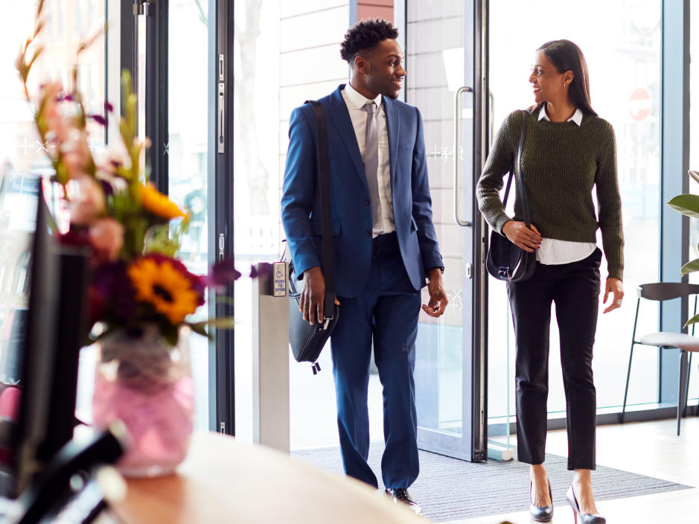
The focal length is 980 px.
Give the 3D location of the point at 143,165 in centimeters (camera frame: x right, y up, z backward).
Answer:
(-21, 10, -99)

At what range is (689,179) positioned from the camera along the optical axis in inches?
227

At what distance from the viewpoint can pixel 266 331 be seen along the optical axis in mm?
3016

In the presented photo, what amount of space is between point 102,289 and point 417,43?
406 cm

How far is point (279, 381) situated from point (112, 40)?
1739 mm

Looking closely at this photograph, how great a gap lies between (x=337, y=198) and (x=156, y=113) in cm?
112

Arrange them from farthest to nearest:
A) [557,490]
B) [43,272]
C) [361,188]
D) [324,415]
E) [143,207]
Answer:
1. [324,415]
2. [557,490]
3. [361,188]
4. [143,207]
5. [43,272]

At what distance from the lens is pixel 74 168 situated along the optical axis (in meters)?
0.87

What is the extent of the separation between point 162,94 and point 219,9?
16.7 inches

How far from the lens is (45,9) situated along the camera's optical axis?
370 centimetres

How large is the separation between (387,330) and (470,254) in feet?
4.11

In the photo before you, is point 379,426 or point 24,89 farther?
point 379,426

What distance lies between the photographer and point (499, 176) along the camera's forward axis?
3489 mm

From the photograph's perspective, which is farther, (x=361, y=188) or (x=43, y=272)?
(x=361, y=188)

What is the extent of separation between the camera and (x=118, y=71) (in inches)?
157

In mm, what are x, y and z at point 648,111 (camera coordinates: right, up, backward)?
(1807, 910, -5854)

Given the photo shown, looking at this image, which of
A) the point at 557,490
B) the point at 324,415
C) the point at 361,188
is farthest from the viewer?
the point at 324,415

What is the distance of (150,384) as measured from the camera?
35.4 inches

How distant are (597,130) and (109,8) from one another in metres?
1.98

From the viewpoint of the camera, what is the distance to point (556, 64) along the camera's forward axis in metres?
3.34

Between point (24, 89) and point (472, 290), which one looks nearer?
point (24, 89)

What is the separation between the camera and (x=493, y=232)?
3476 millimetres

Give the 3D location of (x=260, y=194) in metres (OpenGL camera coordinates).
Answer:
(-0.66, 0.50, -7.26)
